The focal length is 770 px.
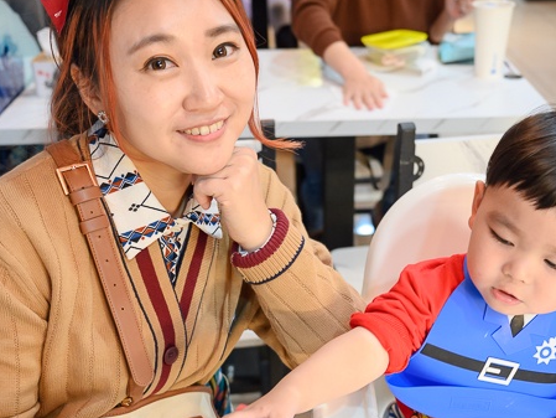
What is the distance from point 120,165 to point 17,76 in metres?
1.52

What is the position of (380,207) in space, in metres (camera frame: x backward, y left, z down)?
(-2.57, -0.34, 0.00)

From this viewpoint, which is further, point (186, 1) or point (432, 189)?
point (432, 189)

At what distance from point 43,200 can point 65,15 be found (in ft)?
0.86

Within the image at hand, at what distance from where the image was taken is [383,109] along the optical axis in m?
2.18

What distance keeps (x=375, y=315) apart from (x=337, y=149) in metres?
1.32

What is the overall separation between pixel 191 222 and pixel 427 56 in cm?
170

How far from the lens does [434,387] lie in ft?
3.68

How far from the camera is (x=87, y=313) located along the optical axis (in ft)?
3.55

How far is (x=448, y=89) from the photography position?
2.33 metres

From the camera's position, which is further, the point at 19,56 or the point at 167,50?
the point at 19,56

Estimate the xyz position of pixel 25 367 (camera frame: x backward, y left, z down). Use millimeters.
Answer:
(-1033, 337, 212)

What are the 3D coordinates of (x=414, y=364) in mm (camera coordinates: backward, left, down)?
(-1135, -203, 230)

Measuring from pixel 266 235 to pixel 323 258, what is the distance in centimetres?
26

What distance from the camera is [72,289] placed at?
3.48 feet

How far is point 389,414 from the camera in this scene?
1229 mm

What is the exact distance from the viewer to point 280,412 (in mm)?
941

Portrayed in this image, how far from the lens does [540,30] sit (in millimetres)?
6557

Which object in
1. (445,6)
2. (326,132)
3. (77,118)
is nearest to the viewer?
(77,118)

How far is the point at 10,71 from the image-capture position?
7.92ft

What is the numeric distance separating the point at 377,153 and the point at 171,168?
2.02m

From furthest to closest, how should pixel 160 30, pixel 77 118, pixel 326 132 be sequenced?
pixel 326 132 > pixel 77 118 > pixel 160 30

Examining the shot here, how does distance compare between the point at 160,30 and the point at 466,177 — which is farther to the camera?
the point at 466,177
